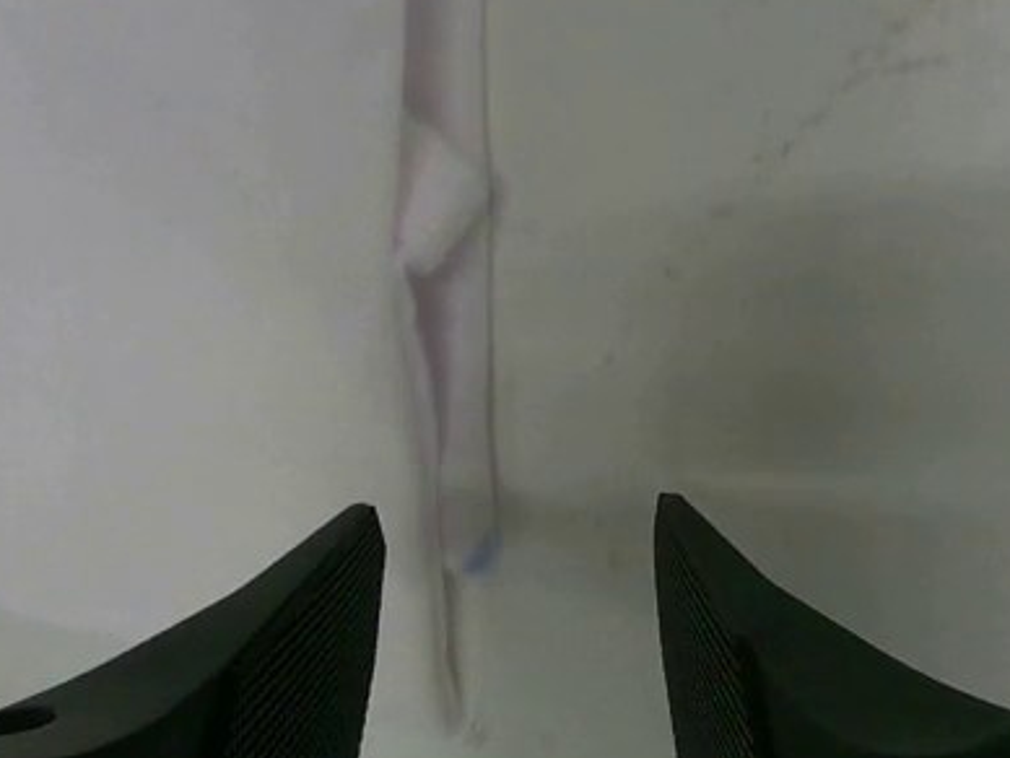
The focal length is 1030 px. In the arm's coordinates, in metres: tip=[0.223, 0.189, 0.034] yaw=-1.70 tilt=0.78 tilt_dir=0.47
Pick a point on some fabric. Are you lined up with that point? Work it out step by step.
Fabric: pixel (63, 188)
Where the gripper would land if it went straight down: (577, 483)
Offset right in the image ≈ -0.113 m
Offset up in the image ≈ 0.046 m
Image right, in the arm's axes = (cos(yaw), sin(yaw)) = (cos(-1.70), sin(-1.70)) = (-0.129, -0.992)
Image up, in the arm's axes = (-sin(yaw), cos(yaw)) = (0.992, -0.129)
Move = offset right × image right + offset up × image up = -0.113 × (-0.129, -0.992) + 0.046 × (0.992, -0.129) = (0.060, 0.106) m
Target = tip + move = (0.223, 0.189) + (0.060, 0.106) = (0.283, 0.295) m
Distance to move = √(0.060² + 0.106²) = 0.122 m
Lined up (within 0.02 m)? 0.122 ≥ 0.02, so no
